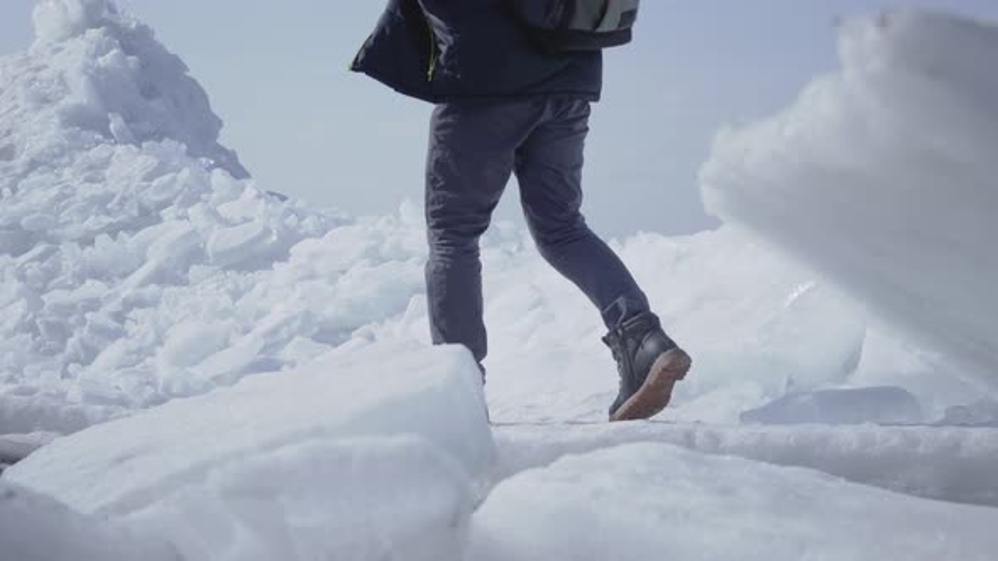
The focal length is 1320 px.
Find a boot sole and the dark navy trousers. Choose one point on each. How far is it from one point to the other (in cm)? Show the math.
Boot sole: pixel (655, 387), depth ≈ 352.7 cm
Dark navy trousers: pixel (542, 195), depth ≈ 385.3 cm
Gap across the image ≈ 61.0 cm
Depth gap = 385.3 − 352.7 = 32.6 cm
Straight-line distance = √(gap across the image² + depth gap²) = √(61.0² + 32.6²) = 69.2 cm
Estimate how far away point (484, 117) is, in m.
3.691
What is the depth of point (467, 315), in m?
3.814
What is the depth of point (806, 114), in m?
2.787
